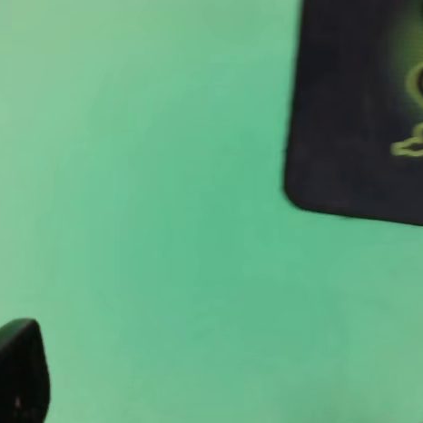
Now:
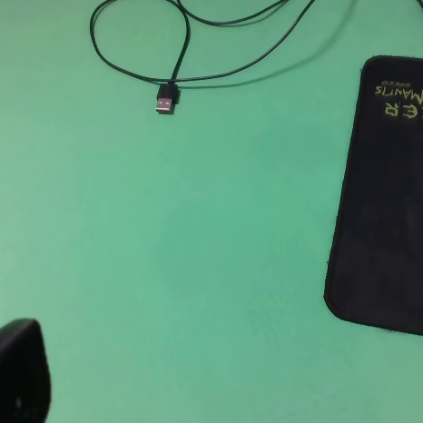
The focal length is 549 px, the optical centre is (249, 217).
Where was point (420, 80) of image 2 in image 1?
out of view
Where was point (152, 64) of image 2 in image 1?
out of view
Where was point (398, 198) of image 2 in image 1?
[353, 76]
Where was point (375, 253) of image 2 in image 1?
[331, 139]
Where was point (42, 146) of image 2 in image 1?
out of view
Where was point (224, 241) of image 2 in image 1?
[172, 136]
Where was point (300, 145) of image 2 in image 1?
[245, 19]
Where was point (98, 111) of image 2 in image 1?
out of view
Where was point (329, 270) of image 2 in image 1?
[285, 160]
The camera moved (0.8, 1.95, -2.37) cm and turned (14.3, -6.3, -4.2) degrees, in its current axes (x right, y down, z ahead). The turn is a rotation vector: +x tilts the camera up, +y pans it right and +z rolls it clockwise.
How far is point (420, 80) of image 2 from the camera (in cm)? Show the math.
Match in image 1: out of view, so can't triangulate
Estimated depth ≈ 46.8 cm
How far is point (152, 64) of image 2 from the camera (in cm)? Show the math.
Match in image 1: out of view, so can't triangulate
Estimated depth ≈ 49.5 cm
